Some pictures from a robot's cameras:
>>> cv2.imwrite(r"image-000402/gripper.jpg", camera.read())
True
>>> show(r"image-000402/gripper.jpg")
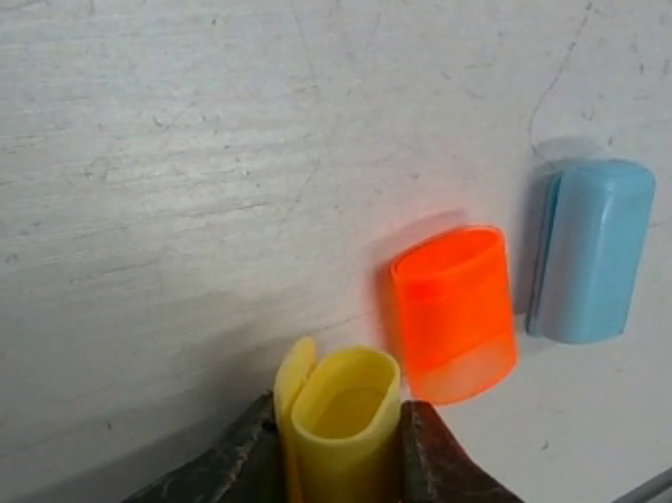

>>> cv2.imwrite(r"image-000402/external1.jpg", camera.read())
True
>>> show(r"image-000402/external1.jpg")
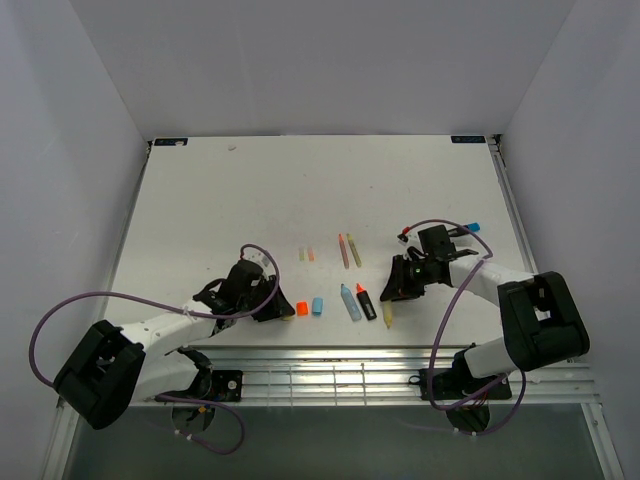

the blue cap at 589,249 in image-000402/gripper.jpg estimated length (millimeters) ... 41
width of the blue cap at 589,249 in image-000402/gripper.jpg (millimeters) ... 23
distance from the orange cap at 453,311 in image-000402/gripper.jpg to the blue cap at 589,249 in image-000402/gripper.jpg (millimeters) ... 37
